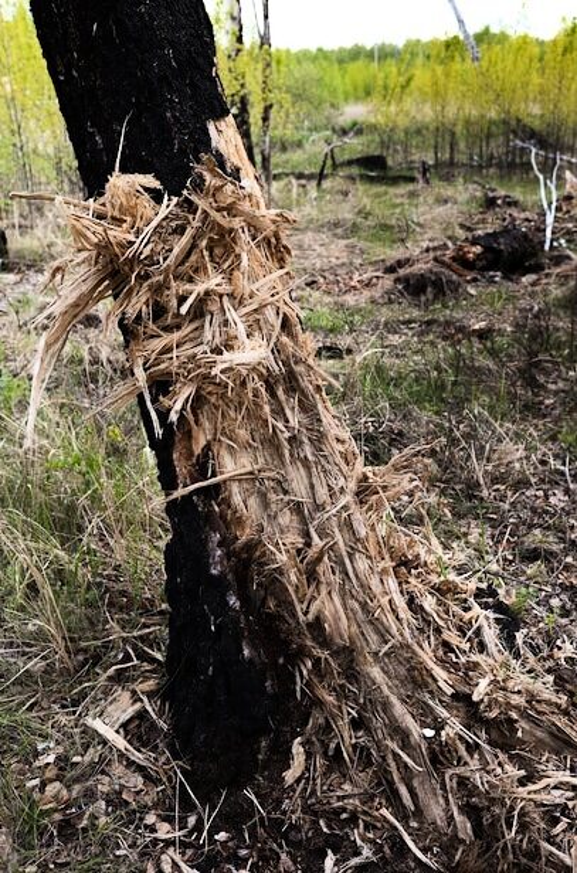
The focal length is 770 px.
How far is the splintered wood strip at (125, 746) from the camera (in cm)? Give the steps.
Endpoints: (86, 718), (159, 771)
Physical size: about 20.6 cm
Size in pixels = sqrt((159 - 86)^2 + (771 - 718)^2) = 90 px
Depth = focal length * physical size / size in pixels = 770 * 20.6 / 90 = 176.2 cm
